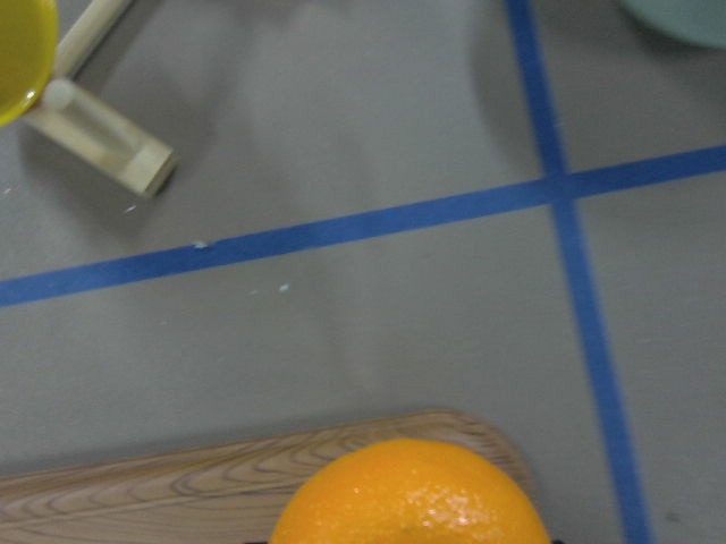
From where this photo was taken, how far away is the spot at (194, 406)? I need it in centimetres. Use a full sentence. In camera coordinates, the spot at (194, 406) has a depth of 19 cm.
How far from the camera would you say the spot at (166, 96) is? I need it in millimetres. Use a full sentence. Seen from the camera, the spot at (166, 96) lies at a depth of 205 mm.
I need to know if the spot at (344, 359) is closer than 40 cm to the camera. yes
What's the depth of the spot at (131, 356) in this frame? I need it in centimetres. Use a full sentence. Looking through the camera, the spot at (131, 356) is about 19 cm away.
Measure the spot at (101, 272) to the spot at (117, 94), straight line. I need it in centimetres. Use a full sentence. A straight line from the spot at (101, 272) to the spot at (117, 94) would be 7 cm long.
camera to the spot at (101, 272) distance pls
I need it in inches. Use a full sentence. Looking through the camera, the spot at (101, 272) is about 8 in away.
